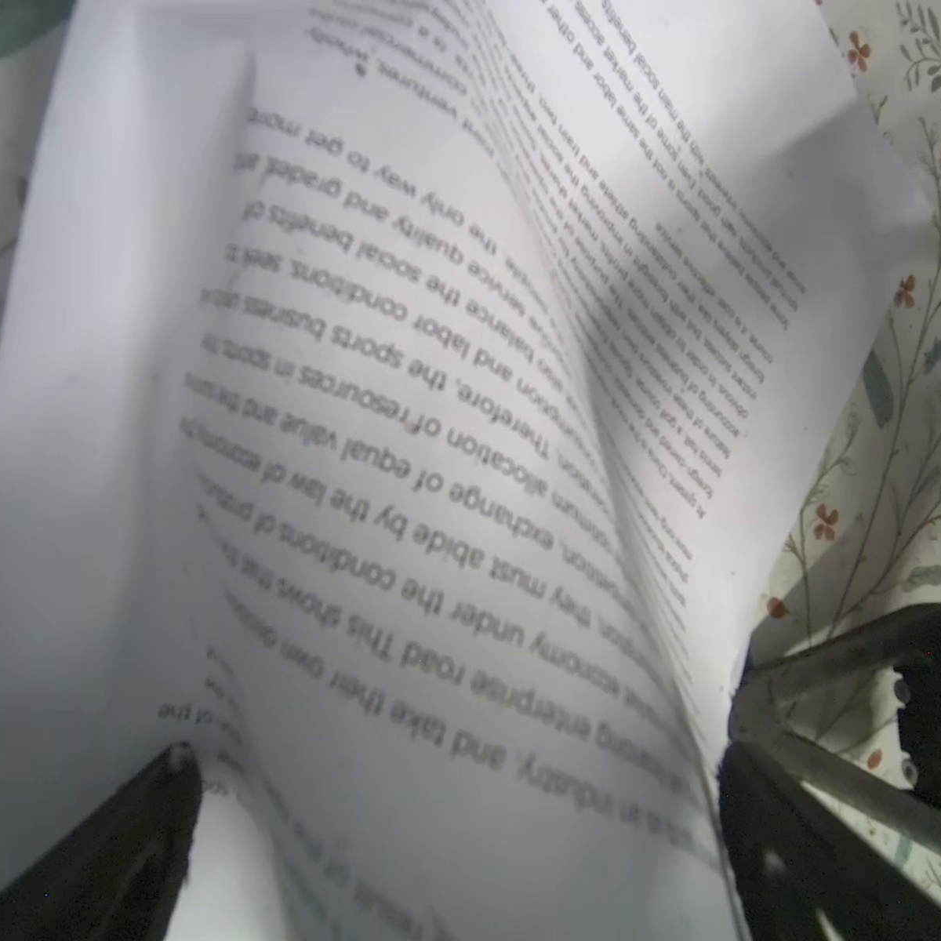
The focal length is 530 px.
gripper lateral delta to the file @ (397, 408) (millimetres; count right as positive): -8
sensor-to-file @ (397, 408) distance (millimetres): 74
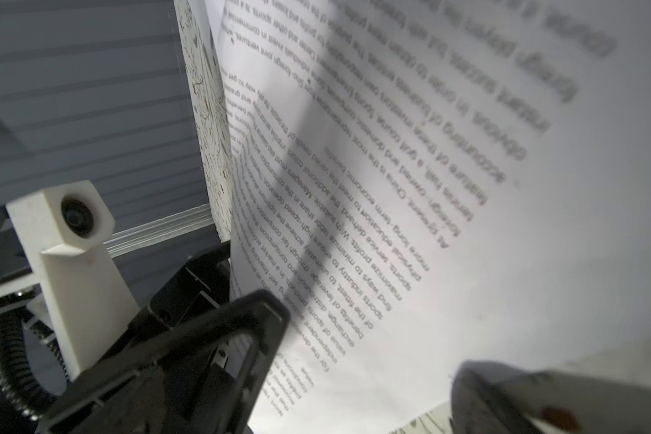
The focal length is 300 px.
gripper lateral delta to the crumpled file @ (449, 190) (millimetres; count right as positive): 37
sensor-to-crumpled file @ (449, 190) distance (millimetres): 76
